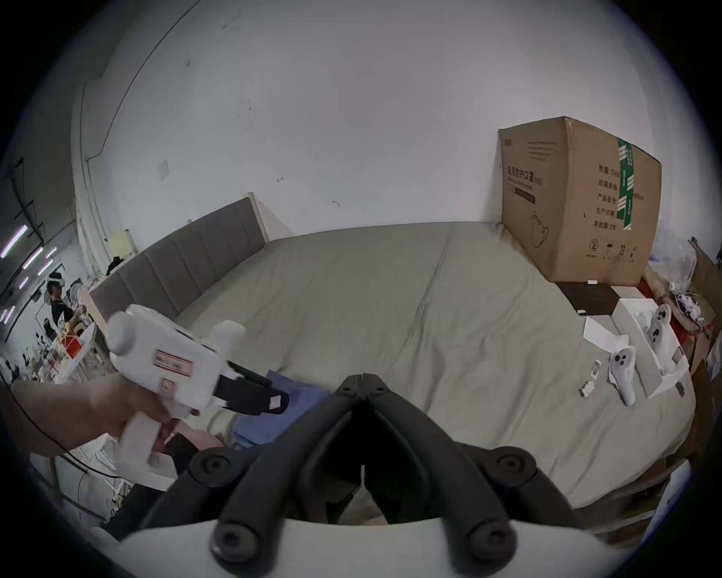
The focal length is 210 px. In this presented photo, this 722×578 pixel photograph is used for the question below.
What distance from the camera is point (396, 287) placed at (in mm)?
628

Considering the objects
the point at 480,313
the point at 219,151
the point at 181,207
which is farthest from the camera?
the point at 181,207

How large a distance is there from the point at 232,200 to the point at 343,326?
144.4 centimetres

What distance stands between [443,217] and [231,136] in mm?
1491

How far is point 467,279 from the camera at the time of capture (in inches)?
23.37

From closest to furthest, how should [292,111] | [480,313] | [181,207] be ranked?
[480,313] → [292,111] → [181,207]

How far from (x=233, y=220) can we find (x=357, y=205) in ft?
2.52

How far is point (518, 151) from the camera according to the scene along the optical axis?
0.58m

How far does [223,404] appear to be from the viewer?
0.17m

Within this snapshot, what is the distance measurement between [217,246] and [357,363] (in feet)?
3.52

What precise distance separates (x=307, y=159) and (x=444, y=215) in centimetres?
84.1

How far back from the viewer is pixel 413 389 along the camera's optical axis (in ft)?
1.16

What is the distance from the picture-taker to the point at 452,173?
923 millimetres

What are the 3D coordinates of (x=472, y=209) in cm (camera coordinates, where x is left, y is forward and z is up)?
(-59.9, 99.5, 43.1)

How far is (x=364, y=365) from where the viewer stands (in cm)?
42.0

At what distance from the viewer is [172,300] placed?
754mm

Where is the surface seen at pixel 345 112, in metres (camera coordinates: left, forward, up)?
(0.081, 0.862, 0.918)

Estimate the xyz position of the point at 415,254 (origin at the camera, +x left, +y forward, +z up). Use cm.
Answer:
(-20.9, 79.1, 13.3)

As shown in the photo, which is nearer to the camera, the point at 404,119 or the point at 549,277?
the point at 549,277

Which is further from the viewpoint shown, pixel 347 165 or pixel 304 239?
pixel 304 239

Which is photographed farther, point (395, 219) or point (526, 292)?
point (395, 219)

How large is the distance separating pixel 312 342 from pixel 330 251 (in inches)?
22.04

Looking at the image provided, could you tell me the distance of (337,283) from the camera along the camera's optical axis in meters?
0.71
